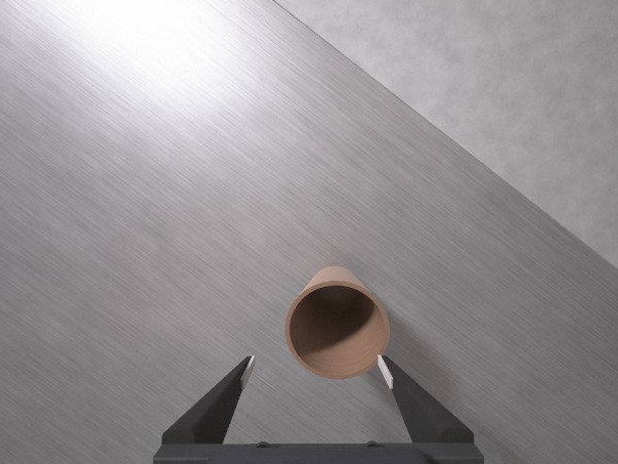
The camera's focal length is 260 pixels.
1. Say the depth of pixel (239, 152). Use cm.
Close to 23.8 centimeters.
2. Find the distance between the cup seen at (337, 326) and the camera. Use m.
It's 0.222 meters away.
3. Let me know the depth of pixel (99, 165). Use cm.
Somewhere near 25.1 centimeters.
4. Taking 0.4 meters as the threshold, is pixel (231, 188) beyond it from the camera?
no
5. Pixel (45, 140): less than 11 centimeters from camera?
no
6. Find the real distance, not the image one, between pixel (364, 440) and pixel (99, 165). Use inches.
Best guess: 15.0 inches.
